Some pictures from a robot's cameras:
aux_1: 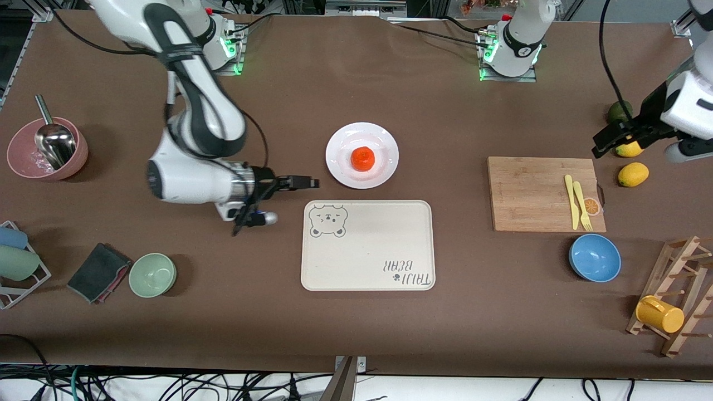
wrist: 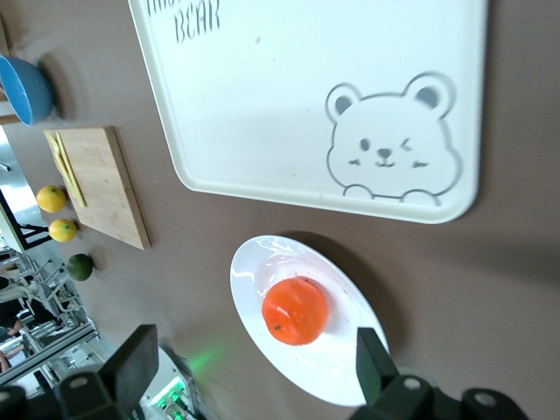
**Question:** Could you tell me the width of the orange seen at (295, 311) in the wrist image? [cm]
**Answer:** 7.4 cm

